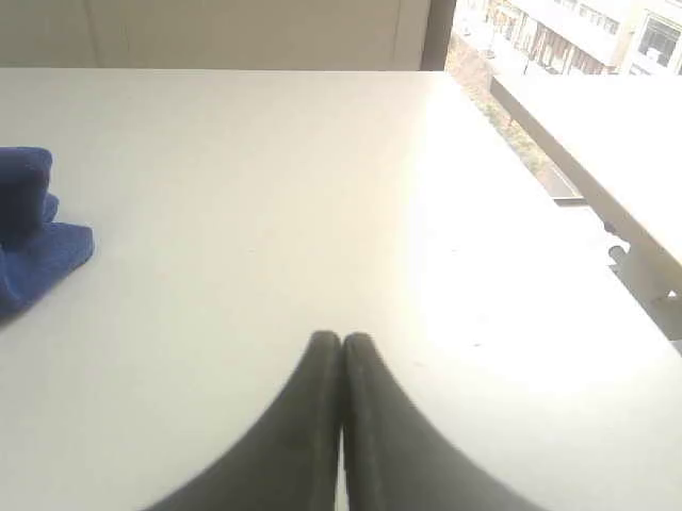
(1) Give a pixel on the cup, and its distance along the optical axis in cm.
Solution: not in view
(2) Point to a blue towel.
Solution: (32, 228)
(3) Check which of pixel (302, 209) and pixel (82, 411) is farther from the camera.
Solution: pixel (302, 209)
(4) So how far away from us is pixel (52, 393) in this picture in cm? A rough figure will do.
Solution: 28
